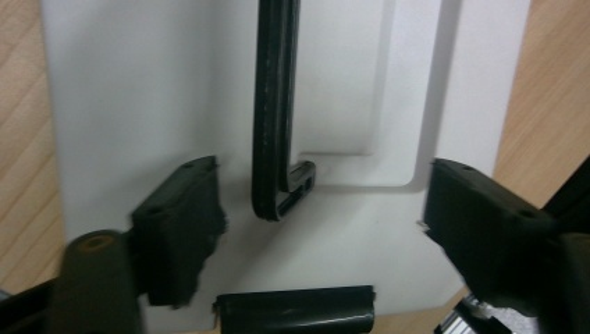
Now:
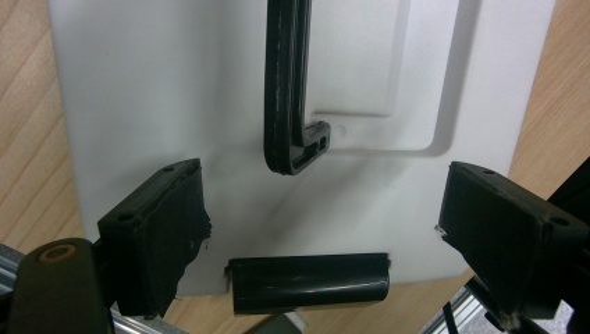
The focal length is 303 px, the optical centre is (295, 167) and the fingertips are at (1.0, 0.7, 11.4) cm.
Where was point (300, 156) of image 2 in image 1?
[286, 200]
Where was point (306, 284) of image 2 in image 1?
[295, 318]
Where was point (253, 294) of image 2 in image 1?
[243, 328]
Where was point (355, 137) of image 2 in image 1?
[339, 175]
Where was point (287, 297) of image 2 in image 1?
[276, 331]
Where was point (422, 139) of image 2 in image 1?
[403, 175]
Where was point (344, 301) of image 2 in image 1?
[333, 333]
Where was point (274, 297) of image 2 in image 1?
[264, 331]
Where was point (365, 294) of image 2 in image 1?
[352, 327]
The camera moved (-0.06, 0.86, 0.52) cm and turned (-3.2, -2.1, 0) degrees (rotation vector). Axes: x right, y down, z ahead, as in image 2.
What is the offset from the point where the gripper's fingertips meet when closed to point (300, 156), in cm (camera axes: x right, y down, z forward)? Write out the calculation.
Match in image 1: (286, 200)
Lens distortion: small
With the camera's turn undone = (286, 200) rotated by (3.2, 2.1, 0) degrees = (297, 183)
Shift in y = 183 - 156 = 27 px
Pixels from centre = 183 - 167 = 16 px
Depth = (focal length * move down - pixels from centre * move ahead) / shift = (303 * 0.86 - 16 * 0.52) / 27 = (260.58 - 8.32) / 27 = 252.26 / 27 = 9.3 cm
Right of the camera = (x - centre x) * depth / focal length = (300 - 295) * 9.3 / 303 = 0.2 cm
Down from the camera = (y - centre y) * depth / focal length = (156 - 167) * 9.3 / 303 = -0.3 cm
Offset = (right, down, depth) - fingertips = (0.2, -0.3, 9.3) - (1.0, 0.7, 11.4) = (-0.8, -1.0, -2.1) cm
Is that point where the fingertips would close? maybe
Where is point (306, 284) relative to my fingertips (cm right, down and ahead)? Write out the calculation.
Match in image 1: (295, 318)
Lens distortion: small
With the camera's turn undone = (295, 318) rotated by (3.2, 2.1, 0) degrees = (306, 298)
Shift in y = 298 - 284 = 14 px
Pixels from centre = 298 - 167 = 131 px
Depth = (focal length * move down - pixels from centre * move ahead) / shift = (303 * 0.86 - 131 * 0.52) / 14 = (260.58 - 68.12) / 14 = 192.46 / 14 = 13.7 cm
Right of the camera = (x - centre x) * depth / focal length = (306 - 295) * 13.7 / 303 = 0.5 cm
Down from the camera = (y - centre y) * depth / focal length = (284 - 167) * 13.7 / 303 = 5.3 cm
Offset = (right, down, depth) - fingertips = (0.5, 5.3, 13.7) - (1.0, 0.7, 11.4) = (-0.5, 4.6, 2.3) cm
Is that point where the fingertips would close? no
